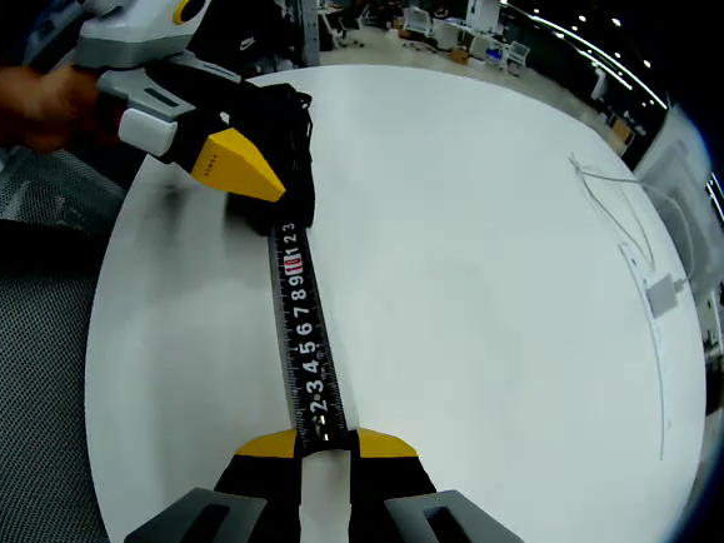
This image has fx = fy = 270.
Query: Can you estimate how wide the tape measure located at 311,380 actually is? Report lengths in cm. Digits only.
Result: 2.2
